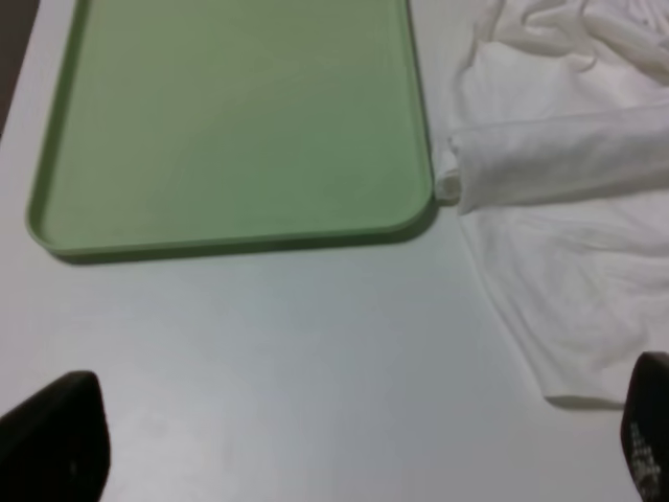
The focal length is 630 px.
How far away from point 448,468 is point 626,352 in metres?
0.121

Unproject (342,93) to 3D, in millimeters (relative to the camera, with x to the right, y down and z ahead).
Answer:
(2, -118, 465)

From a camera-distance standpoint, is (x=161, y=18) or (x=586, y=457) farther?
(x=161, y=18)

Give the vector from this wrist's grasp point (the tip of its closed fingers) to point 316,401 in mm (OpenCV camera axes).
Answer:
(-17, 53, 237)

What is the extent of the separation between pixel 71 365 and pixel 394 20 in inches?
13.47

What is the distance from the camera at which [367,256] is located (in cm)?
40.4

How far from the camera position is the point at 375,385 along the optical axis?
364mm

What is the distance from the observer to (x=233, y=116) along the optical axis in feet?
1.504

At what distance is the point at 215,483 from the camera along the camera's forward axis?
0.341 metres

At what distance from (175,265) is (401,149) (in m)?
0.172

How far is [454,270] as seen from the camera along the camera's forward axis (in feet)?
1.305

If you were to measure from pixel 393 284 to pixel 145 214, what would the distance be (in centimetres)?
17.0

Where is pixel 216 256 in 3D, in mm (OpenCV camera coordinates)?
(-79, 1, 407)

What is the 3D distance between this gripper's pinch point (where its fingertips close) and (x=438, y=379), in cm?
25.0

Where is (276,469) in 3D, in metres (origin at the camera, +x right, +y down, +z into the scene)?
(-0.034, 0.115, 0.344)

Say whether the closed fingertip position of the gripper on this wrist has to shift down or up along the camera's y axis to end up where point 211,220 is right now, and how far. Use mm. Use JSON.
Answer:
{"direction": "up", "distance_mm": 53}

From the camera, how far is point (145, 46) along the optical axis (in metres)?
0.494

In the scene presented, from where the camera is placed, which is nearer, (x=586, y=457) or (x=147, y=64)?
(x=586, y=457)

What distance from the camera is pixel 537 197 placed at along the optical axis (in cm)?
41.1

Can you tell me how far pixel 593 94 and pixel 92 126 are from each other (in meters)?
0.359

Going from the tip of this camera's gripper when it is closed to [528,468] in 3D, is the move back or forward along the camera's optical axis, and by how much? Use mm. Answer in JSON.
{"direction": "forward", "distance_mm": 217}

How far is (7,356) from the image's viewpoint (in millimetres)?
379

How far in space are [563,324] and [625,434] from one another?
0.260 metres

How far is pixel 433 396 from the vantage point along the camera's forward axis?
36.0 centimetres

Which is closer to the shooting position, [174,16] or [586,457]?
[586,457]
